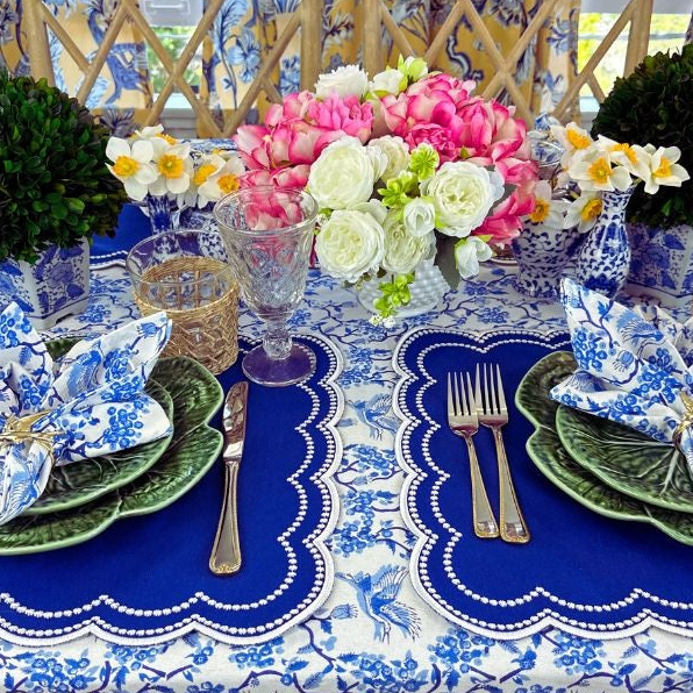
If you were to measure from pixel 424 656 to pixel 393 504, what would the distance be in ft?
0.48

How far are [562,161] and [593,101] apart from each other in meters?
1.62

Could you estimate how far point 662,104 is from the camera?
84 cm

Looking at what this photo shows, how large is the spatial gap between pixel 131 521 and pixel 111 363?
151 mm

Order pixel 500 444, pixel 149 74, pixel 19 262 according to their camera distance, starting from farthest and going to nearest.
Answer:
pixel 149 74 > pixel 19 262 > pixel 500 444

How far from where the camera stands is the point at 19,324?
694 millimetres

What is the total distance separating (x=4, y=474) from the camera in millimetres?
611

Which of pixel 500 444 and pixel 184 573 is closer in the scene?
pixel 184 573

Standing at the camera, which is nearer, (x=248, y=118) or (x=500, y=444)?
(x=500, y=444)

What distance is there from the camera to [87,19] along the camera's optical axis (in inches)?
71.6

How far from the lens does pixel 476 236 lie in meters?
0.78

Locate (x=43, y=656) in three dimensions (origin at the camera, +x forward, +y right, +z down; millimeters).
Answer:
(540, -212, 217)

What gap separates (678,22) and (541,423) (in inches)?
74.7

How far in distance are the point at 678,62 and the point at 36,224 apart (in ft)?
2.32

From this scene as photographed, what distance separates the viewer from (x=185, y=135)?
7.03 feet

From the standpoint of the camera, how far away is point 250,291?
782 millimetres

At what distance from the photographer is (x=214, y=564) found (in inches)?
23.4

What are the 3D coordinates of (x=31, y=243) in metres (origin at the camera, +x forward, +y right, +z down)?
(0.80, -0.32, -0.10)

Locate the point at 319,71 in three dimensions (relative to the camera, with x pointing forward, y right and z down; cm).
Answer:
(130, -5, -46)

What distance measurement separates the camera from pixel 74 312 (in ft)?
3.04

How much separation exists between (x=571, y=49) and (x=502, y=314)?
124 centimetres

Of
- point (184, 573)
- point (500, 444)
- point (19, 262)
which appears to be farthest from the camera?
point (19, 262)

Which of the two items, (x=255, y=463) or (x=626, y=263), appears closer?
(x=255, y=463)
